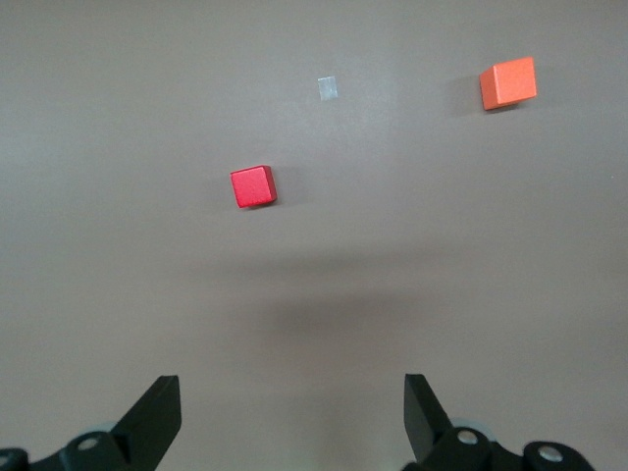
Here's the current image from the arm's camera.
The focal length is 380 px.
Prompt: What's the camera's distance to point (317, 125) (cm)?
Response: 53.9 centimetres

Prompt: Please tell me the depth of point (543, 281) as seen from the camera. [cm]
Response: 56.2 centimetres

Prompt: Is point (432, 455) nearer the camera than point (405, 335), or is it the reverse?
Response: Point (432, 455)

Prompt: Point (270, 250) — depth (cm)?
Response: 57.3 centimetres

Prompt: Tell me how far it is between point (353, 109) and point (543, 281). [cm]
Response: 37.7 centimetres

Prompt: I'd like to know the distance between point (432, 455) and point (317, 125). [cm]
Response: 49.2 centimetres

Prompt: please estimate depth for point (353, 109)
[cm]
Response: 53.3 centimetres

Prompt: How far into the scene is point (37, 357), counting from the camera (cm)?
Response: 62.2 centimetres

